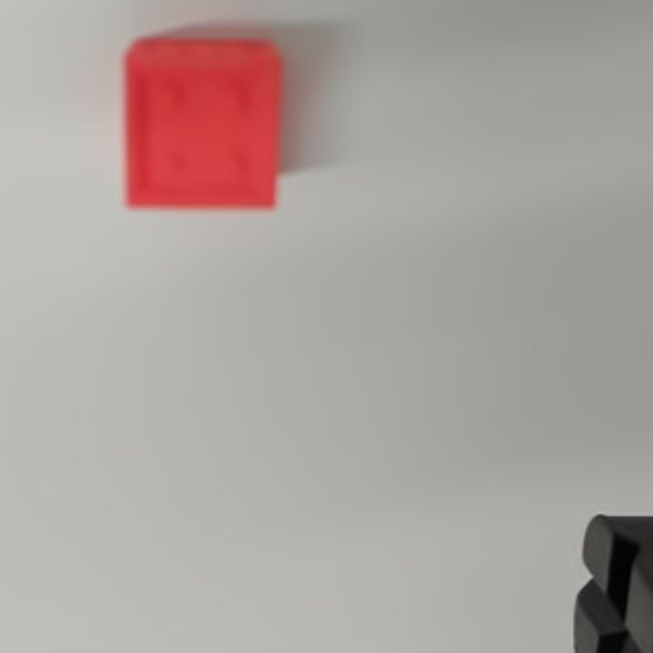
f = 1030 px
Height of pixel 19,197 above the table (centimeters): 0.0
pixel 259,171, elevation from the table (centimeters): 5.1
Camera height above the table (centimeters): 40.5
